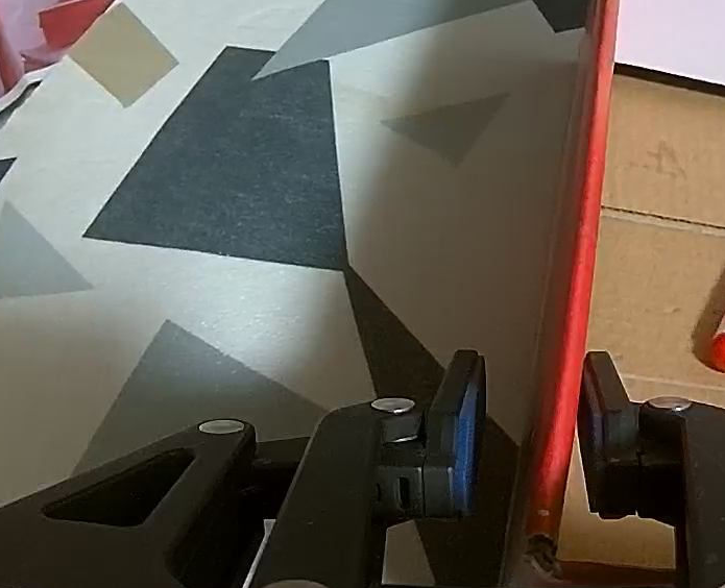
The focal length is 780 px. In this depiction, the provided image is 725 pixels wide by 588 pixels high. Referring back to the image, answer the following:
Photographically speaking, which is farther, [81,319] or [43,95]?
[43,95]

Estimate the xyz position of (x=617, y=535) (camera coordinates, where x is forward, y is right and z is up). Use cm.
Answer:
(21.4, 7.1, -7.3)

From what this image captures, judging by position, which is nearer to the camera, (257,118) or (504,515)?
(504,515)

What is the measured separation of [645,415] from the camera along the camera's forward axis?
10.4 centimetres

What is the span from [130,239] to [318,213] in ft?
0.26

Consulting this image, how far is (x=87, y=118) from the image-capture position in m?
0.37

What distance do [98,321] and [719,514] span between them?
261 millimetres

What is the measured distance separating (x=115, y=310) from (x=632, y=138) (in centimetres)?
23.6

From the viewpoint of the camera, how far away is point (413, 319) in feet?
0.95

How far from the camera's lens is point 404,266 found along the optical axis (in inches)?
12.00

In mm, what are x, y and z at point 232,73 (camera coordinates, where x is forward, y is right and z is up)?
(384, -69, 109)

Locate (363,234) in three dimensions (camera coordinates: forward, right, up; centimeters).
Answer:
(31.6, 0.0, 2.4)

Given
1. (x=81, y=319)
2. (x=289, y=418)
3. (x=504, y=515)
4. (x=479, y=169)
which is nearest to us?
(x=504, y=515)

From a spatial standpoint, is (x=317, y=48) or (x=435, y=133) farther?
(x=317, y=48)

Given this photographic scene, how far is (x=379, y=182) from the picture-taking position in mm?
333

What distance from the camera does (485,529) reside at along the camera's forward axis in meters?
0.23

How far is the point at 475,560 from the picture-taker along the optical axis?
8.87 inches

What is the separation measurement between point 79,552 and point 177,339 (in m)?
0.21

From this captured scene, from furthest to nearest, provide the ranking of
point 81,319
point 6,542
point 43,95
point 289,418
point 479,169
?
1. point 43,95
2. point 479,169
3. point 81,319
4. point 289,418
5. point 6,542

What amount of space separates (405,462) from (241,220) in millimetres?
236

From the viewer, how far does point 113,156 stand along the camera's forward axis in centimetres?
34.8

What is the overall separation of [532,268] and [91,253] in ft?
0.59

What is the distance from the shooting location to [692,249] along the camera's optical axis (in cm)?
29.5
